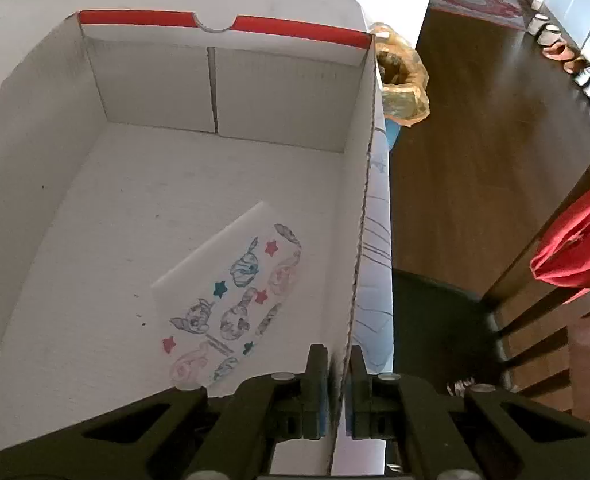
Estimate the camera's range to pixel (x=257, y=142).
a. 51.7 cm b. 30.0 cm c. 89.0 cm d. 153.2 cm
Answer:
b
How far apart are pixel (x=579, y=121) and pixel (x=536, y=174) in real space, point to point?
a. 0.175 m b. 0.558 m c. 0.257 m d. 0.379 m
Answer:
b
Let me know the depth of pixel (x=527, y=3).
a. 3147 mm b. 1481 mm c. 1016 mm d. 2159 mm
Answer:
d
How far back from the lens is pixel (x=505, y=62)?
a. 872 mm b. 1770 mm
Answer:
b
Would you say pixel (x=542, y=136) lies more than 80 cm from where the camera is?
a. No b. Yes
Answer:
b
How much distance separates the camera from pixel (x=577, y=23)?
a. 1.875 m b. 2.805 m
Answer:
a
